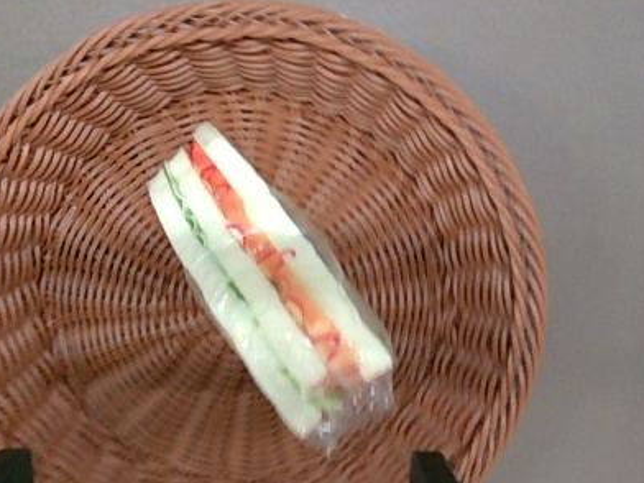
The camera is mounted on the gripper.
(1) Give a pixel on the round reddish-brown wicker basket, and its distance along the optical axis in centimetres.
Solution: (x=40, y=150), 30 cm
